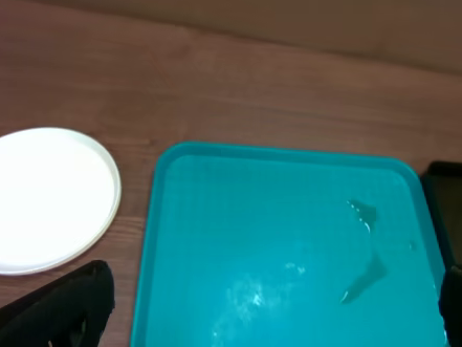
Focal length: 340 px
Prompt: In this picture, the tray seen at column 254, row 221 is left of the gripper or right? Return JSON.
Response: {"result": "left"}

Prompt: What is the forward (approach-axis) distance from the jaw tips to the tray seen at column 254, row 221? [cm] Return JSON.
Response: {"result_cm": 31.2}

